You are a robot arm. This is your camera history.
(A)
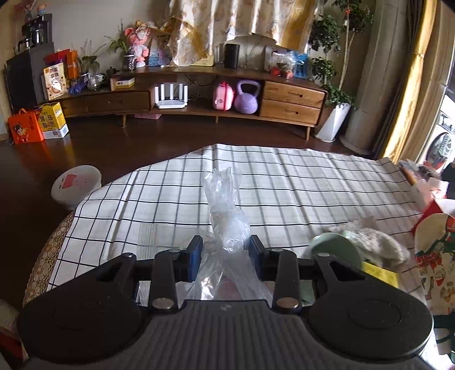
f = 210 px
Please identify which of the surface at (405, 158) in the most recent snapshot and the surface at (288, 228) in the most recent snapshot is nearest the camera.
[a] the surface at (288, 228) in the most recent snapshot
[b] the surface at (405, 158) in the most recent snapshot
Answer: a
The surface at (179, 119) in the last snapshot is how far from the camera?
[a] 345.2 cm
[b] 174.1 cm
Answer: b
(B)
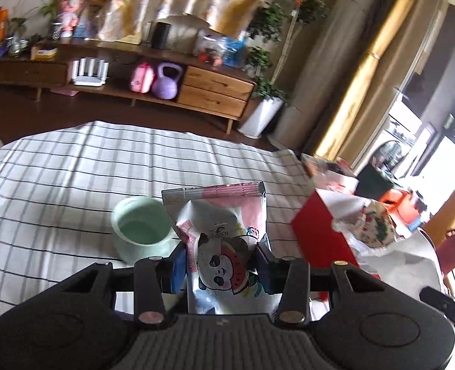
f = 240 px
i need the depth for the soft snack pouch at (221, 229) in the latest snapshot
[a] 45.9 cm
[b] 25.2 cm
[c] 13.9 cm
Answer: c
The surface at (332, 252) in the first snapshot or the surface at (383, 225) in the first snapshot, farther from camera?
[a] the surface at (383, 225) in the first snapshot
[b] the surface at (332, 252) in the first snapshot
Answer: a
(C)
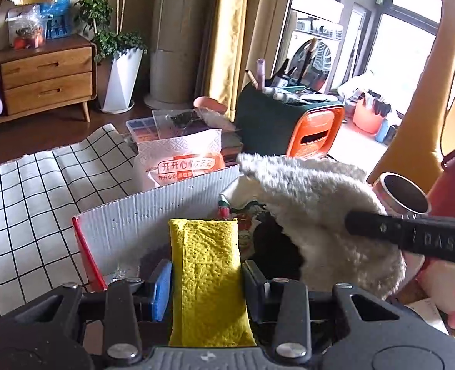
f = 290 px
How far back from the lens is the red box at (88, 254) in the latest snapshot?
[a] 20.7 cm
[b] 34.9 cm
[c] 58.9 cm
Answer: a
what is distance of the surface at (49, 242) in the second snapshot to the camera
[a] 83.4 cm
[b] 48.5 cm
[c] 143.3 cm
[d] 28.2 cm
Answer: d
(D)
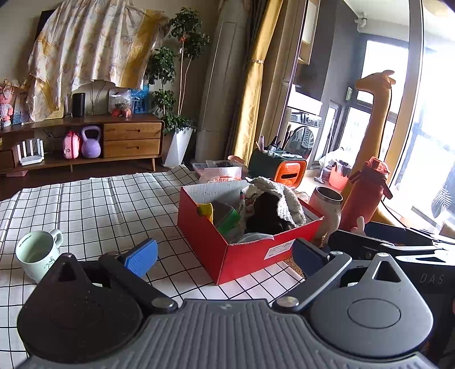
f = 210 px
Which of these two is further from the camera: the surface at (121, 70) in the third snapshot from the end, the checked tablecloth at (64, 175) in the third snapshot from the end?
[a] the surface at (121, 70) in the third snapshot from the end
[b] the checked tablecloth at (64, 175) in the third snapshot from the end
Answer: a
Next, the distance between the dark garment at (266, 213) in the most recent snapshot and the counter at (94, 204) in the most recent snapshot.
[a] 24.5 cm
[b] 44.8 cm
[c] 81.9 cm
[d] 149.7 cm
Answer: b
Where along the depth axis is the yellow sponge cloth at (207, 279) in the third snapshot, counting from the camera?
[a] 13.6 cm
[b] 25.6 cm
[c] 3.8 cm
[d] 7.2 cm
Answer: a
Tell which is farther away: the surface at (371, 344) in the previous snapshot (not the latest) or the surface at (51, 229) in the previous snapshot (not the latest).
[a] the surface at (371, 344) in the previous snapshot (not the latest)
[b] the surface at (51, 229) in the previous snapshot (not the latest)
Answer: b
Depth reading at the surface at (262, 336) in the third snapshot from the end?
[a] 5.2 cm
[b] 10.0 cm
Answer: a
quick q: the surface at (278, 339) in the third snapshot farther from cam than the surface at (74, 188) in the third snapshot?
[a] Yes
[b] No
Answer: b
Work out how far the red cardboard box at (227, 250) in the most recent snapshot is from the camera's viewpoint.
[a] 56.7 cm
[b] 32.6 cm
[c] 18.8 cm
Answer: b
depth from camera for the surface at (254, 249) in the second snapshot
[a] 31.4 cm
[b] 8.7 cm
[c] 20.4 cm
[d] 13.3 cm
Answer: d
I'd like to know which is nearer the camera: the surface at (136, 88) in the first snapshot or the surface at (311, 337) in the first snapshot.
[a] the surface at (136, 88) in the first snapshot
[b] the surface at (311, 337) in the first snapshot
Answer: b
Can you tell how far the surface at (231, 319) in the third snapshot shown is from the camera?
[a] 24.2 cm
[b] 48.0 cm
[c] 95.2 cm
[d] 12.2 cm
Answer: d
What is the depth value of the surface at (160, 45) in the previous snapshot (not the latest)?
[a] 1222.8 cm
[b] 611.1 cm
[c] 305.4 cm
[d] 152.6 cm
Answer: d
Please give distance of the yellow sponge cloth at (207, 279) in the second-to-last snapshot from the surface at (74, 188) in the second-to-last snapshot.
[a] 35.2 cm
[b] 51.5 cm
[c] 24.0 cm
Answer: a
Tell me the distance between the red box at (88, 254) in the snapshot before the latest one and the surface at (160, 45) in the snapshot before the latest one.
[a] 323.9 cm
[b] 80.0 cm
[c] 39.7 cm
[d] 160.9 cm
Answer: d
